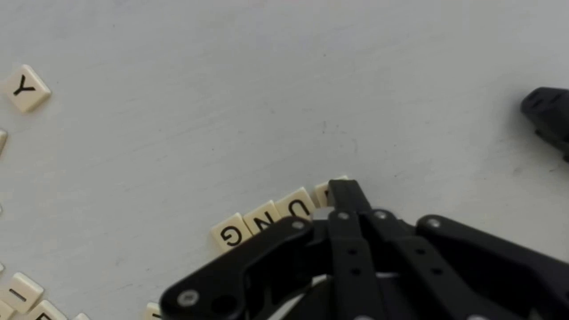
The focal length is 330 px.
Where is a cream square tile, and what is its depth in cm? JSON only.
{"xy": [26, 90], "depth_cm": 17.2}
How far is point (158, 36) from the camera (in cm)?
17.0
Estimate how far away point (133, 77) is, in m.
0.174
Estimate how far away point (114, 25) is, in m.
0.170
